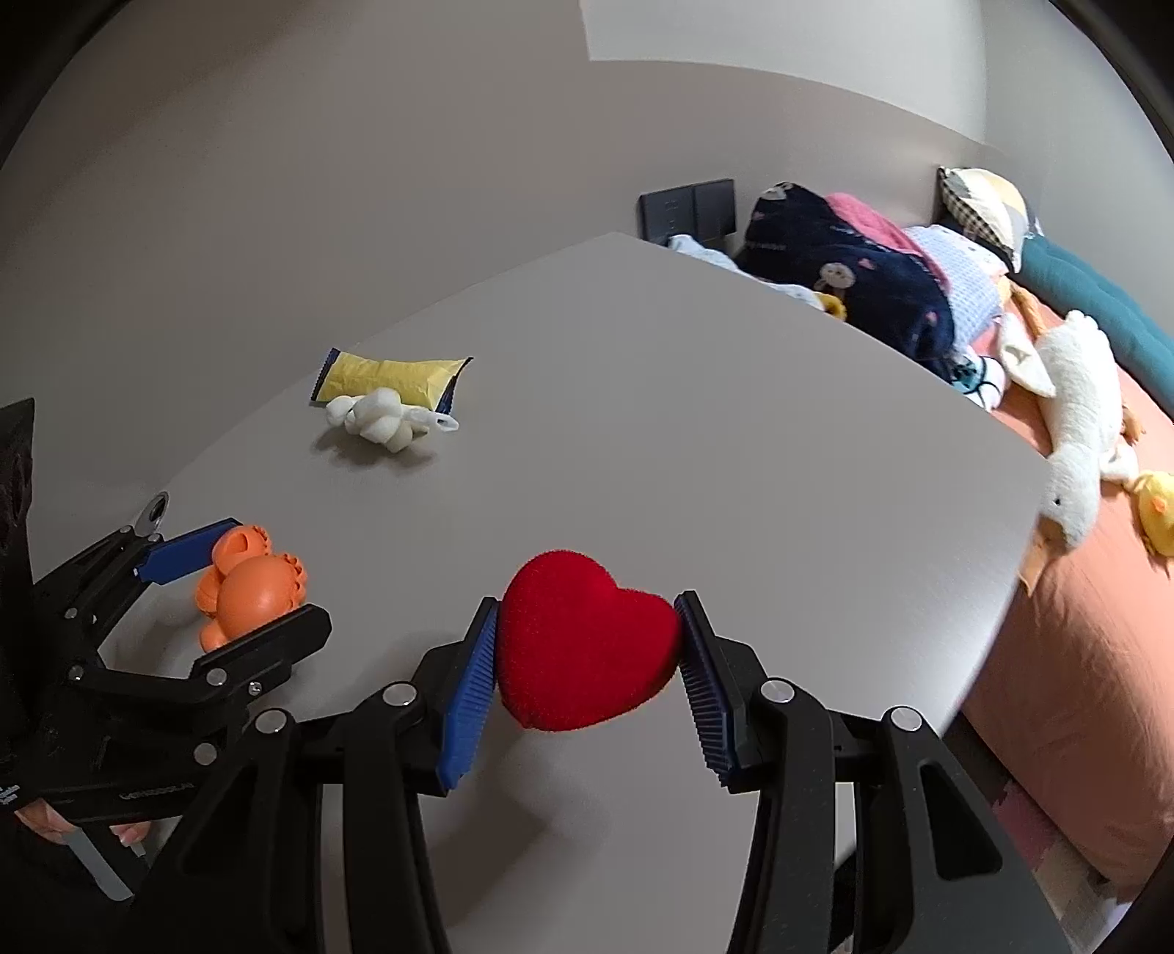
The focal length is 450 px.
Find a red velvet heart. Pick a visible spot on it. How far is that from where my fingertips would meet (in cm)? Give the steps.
Where the fingertips would meet: at (592, 620), depth ~ 12.9 cm
Red velvet heart: at (585, 650), depth ~ 9.7 cm
Forward = object depth - fingertip depth = 9.7 - 12.9 = -3.2 cm
Right of the fingertips ~ -0.2 cm
Down from the fingertips ~ -0.2 cm
Straight-line distance = sqrt(forward**2 + right**2 + down**2) = sqrt((-3.2)**2 + (-0.2)**2 + (-0.2)**2) = 3.2 cm
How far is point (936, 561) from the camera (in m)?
0.170
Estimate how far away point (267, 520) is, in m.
0.246
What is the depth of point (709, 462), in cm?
22.7
